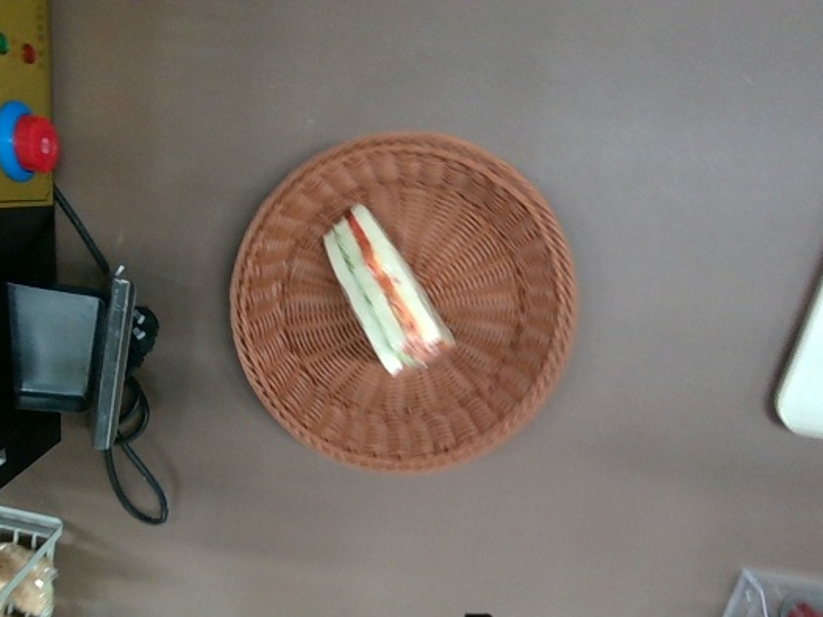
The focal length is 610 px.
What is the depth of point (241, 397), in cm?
60.3
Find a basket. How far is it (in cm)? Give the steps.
Pixel: (477, 235)
Edge pixels: (231, 302), (575, 302)
Span in pixels = 575 - 231 = 344 px
Physical span ≈ 29.2 cm
Distance = focal length · physical span / span in pixels = 610 · 29.2 / 344 = 51.8 cm
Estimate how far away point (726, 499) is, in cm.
62.9
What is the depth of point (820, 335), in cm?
57.1
